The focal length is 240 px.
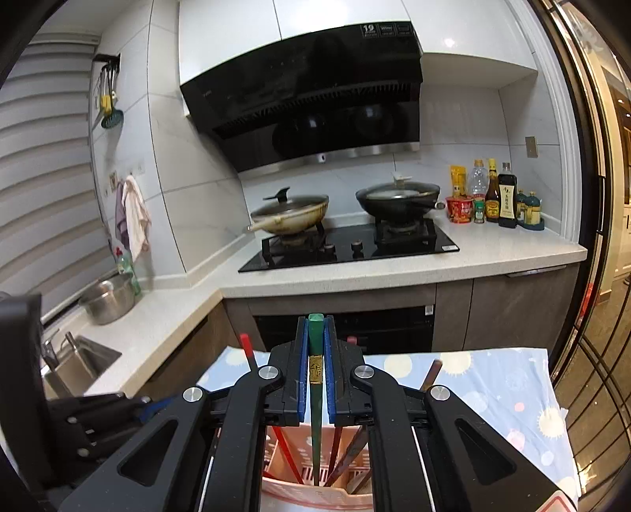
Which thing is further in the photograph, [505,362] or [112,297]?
[112,297]

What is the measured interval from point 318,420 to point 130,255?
40.74 inches

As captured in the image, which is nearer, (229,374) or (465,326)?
(229,374)

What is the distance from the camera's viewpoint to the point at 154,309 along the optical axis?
0.684m

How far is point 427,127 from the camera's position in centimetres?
93.7

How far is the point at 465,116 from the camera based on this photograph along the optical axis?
86.3cm

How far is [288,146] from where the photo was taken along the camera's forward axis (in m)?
1.007

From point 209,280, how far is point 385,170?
35.44 inches

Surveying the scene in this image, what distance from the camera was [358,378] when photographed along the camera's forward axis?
72 mm

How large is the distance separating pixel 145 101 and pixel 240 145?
1.660 feet

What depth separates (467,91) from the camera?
802 mm

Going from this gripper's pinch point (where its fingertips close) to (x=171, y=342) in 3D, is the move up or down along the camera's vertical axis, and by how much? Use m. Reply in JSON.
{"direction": "down", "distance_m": 0.163}

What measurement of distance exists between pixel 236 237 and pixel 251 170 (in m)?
0.340

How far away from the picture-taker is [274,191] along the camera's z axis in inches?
47.32

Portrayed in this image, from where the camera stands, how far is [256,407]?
60 mm

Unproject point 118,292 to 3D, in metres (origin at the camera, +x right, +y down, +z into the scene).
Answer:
(-0.707, 0.098, 0.658)

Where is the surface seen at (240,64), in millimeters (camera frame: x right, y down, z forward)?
(-272, -711, 618)

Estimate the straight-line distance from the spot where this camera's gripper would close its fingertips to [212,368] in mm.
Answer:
464

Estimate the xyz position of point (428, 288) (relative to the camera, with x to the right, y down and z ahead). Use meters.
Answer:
(0.315, 0.065, 0.639)

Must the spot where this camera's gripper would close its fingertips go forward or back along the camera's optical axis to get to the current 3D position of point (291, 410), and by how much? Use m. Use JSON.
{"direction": "back", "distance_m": 0.067}

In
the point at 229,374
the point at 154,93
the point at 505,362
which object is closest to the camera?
the point at 505,362

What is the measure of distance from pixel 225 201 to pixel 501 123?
144.9cm

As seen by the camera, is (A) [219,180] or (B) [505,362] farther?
(A) [219,180]

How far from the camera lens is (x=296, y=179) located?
115.5cm

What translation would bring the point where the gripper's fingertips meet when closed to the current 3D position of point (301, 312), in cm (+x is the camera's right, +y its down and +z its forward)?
(-4.8, 11.3, 62.3)

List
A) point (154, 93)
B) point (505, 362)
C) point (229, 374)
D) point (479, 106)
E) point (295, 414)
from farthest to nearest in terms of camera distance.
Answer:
point (479, 106) > point (154, 93) > point (229, 374) > point (505, 362) > point (295, 414)

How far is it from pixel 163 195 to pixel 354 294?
2.324ft
